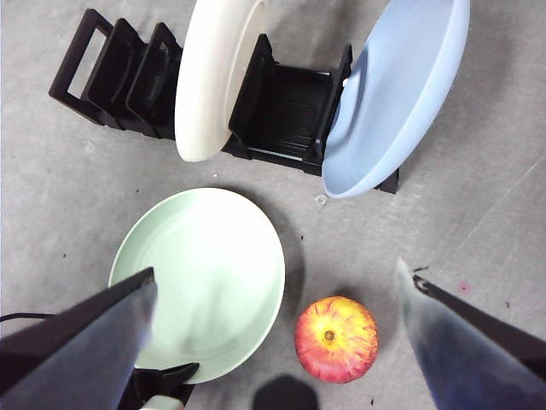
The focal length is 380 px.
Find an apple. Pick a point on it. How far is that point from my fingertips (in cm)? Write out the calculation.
Where the fingertips would meet: at (279, 278), depth ~ 13.4 cm
Apple: at (336, 339), depth ~ 31.0 cm
Forward = object depth - fingertip depth = 31.0 - 13.4 = 17.6 cm
Right of the fingertips ~ 4.6 cm
Down from the fingertips ~ 8.3 cm
Straight-line distance = sqrt(forward**2 + right**2 + down**2) = sqrt(17.6**2 + 4.6**2 + 8.3**2) = 20.0 cm
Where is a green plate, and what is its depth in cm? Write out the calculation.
Location: (211, 247)
Opposite edges: (172, 195), (230, 371)
Apparent size = sqrt((230 - 172)**2 + (371 - 195)**2) = 185 px
True size ~ 19.2 cm
Depth = focal length * true size / apparent size = 380 * 19.2 / 185 = 39.4 cm
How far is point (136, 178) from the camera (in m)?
0.480
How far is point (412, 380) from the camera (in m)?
0.346
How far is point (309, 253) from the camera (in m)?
0.399
